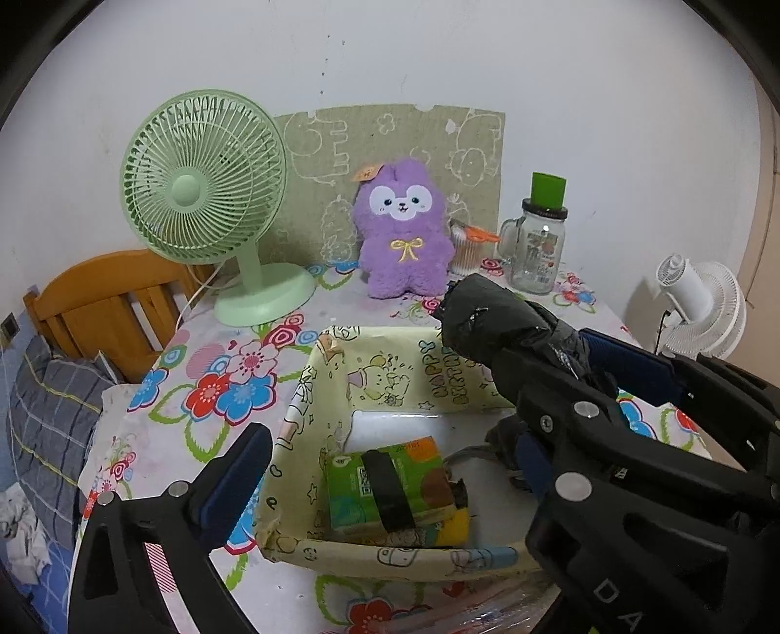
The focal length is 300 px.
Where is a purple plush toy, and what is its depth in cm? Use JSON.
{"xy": [405, 234], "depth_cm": 39.0}
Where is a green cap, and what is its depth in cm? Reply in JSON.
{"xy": [548, 191], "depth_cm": 34.0}
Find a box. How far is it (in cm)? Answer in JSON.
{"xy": [390, 371], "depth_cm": 22.6}
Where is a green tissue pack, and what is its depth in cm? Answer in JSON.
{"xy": [390, 488], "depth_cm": 16.4}
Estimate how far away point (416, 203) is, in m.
0.393
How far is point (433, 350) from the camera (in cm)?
21.2
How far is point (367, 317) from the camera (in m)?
0.395
